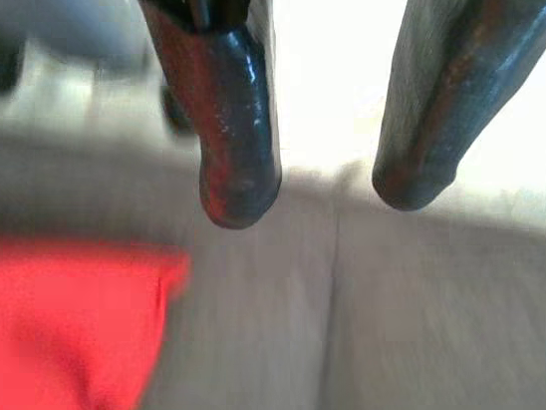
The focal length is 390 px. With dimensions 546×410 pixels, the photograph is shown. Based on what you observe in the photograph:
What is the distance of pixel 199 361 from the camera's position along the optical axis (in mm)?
259

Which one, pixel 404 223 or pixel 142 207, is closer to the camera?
pixel 142 207

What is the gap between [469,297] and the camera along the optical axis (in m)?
0.294

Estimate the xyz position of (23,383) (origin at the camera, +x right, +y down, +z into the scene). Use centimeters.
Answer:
(-13.2, 9.4, 21.3)

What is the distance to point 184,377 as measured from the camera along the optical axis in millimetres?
256

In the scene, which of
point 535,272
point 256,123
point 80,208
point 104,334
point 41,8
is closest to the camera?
point 256,123

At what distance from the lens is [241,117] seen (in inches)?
2.40

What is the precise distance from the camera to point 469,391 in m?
0.276

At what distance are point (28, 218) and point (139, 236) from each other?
0.069 metres

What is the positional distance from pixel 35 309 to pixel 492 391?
0.305 metres

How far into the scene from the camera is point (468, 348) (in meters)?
0.282

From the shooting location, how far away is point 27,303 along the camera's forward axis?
21.7 cm

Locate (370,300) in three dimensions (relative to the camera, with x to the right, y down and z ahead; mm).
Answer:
(73, 72, 292)

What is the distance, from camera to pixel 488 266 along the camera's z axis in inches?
12.26

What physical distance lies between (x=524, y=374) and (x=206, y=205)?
0.996 ft

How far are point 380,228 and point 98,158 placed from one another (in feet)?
0.779

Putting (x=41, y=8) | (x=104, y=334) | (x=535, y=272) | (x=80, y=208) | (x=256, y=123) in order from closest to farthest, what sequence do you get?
1. (x=256, y=123)
2. (x=41, y=8)
3. (x=104, y=334)
4. (x=80, y=208)
5. (x=535, y=272)

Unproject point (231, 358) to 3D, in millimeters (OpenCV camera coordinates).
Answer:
(-27, 103, 265)

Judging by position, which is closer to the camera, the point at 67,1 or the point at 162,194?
the point at 67,1

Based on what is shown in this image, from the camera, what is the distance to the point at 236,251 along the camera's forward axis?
28.1 cm

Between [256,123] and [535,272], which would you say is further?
[535,272]

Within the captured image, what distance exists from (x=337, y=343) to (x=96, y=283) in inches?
6.58

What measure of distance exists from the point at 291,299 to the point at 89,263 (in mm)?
134
